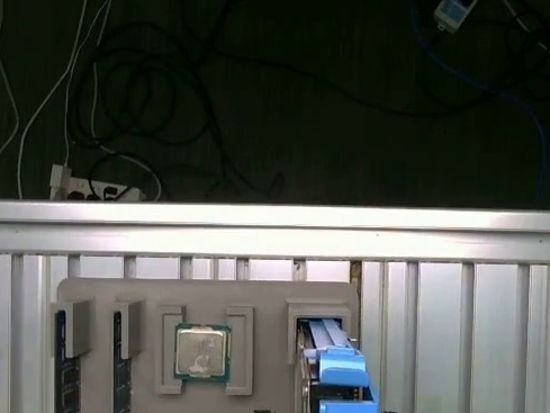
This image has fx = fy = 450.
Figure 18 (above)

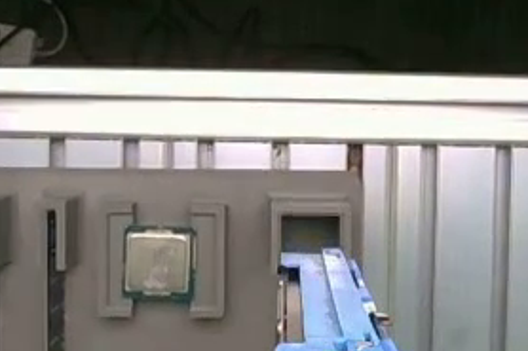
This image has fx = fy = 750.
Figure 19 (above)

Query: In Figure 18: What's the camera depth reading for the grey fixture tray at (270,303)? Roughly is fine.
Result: 30 centimeters.
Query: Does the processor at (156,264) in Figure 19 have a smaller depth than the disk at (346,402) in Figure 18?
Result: No.
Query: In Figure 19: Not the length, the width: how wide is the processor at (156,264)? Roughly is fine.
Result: 4 centimeters.
